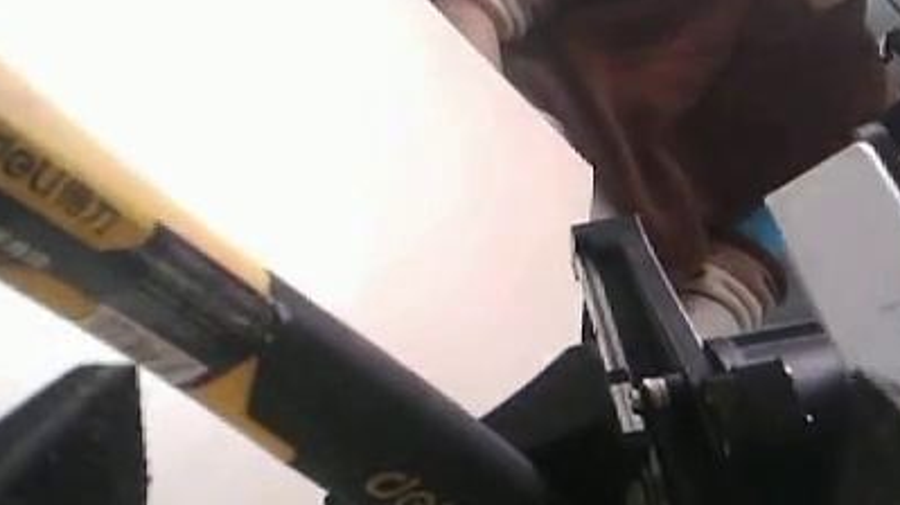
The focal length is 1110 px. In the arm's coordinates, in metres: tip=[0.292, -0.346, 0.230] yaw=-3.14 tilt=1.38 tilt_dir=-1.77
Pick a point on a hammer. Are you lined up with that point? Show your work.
Hammer: pixel (71, 224)
Where the gripper would land, going straight down: below the image
Offset right in the image ≈ -0.040 m
Offset up in the image ≈ 0.040 m
Image right, in the arm's axes = (cos(yaw), sin(yaw)) = (cos(-3.14), sin(-3.14)) = (-1.000, -0.002)
Image up, in the arm's axes = (-sin(yaw), cos(yaw)) = (0.002, -1.000)
Move = offset right · image right + offset up · image up = -0.040 · (-1.000, -0.002) + 0.040 · (0.002, -1.000) = (0.040, -0.040) m
New position = tip + move = (0.292, -0.346) + (0.040, -0.040) = (0.332, -0.386) m
Length of the move = √(0.040² + (-0.040)²) = 0.057 m
Lined up (within 0.02 m)? 0.057 ≥ 0.02, so no
